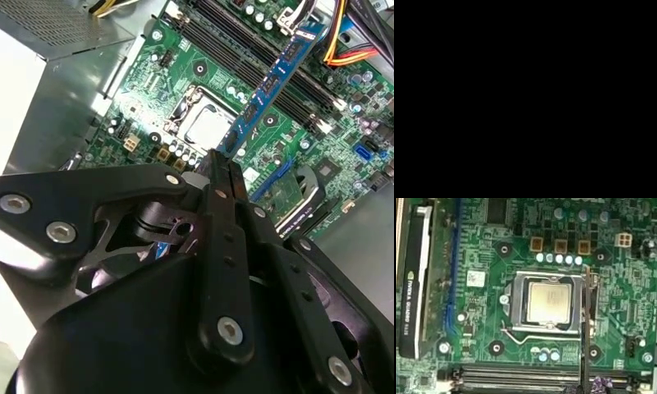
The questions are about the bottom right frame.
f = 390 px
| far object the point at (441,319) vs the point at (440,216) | the point at (441,319) |
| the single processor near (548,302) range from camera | 30.1cm |
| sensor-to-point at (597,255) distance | 30.4cm |
